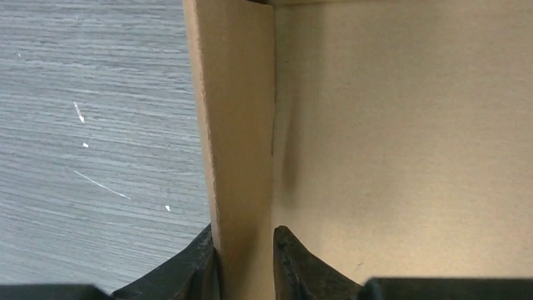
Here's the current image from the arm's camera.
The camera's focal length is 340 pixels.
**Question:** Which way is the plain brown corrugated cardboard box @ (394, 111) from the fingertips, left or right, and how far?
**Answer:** It's 5.9 centimeters to the right.

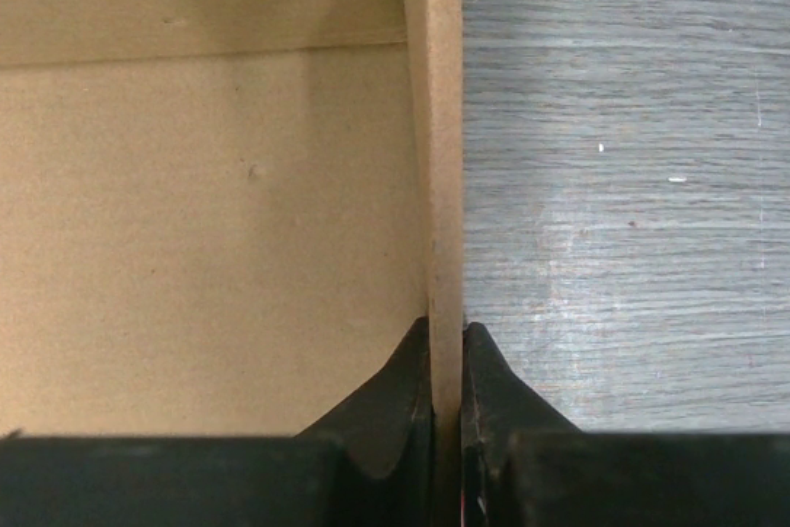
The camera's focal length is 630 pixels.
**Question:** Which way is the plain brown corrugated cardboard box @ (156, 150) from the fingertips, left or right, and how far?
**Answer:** It's 6.3 centimeters to the left.

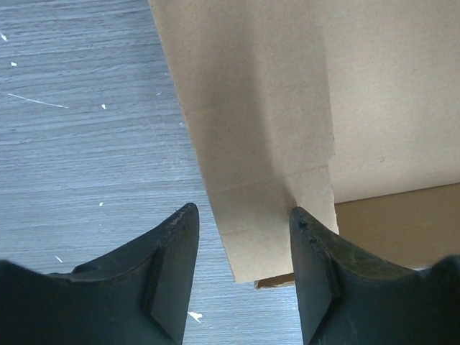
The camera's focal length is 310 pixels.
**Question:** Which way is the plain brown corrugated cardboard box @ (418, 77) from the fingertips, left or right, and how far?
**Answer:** It's 10.2 centimeters to the right.

